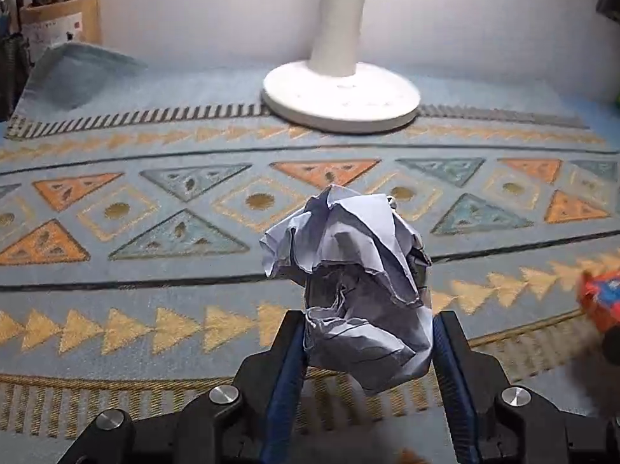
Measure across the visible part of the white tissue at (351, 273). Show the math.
Actual size ≈ 5.9 cm
Endpoints: (314, 196), (403, 381)
Size in pixels = √((403 − 314)² + (381 − 196)²) = 205 px
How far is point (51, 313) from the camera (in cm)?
15.3
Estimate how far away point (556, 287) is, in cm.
22.6
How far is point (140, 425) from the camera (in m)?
0.069
